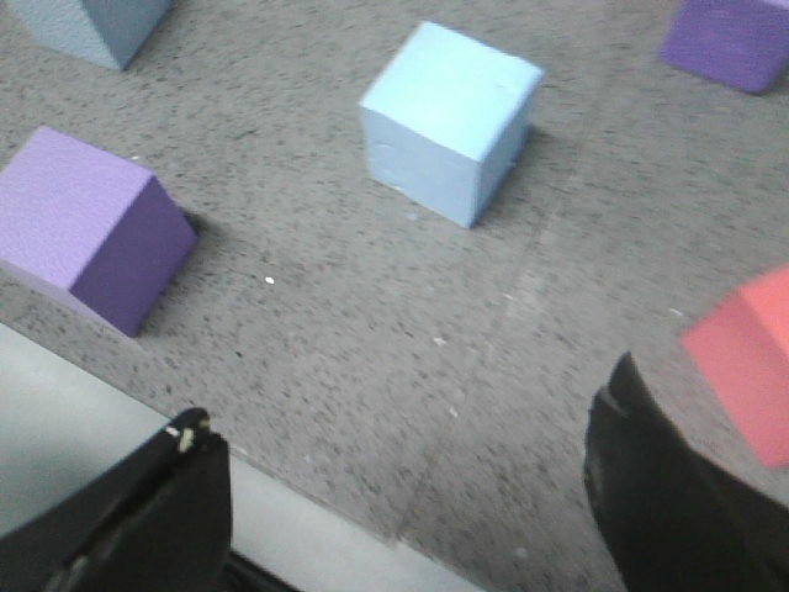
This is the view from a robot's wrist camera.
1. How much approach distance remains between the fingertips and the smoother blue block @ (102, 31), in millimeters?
262 millimeters
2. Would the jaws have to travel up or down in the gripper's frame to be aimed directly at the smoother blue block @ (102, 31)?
up
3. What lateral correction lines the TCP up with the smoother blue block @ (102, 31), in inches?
6.4 inches to the left
